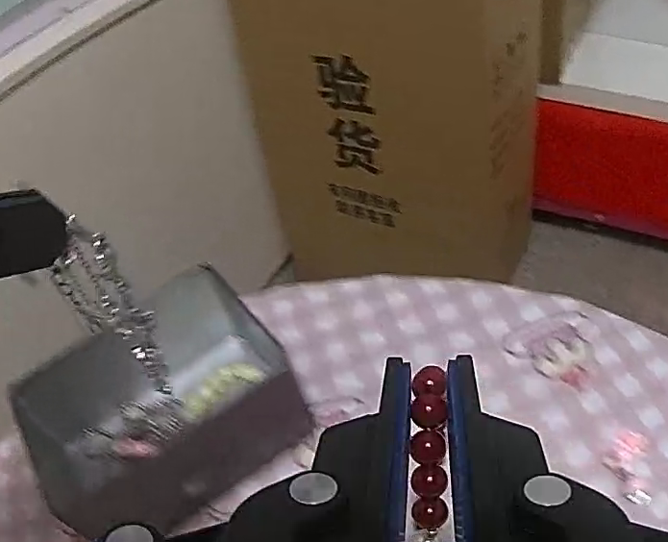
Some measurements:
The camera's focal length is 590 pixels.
Estimate the distance that separates the spot at pixel 113,444 and the spot at pixel 553,243. Measure in cm. Digits only. Answer: 124.9
Where along the depth axis is the spot at pixel 113,444, counting from the camera, in cm? Digits only. Answer: 26.5
i need the depth for the spot at pixel 13,406
Measure in cm. Digits only. Answer: 29.1
Between the spot at pixel 358,28 and the spot at pixel 642,31, what's closest to the camera? Answer: spot at pixel 358,28
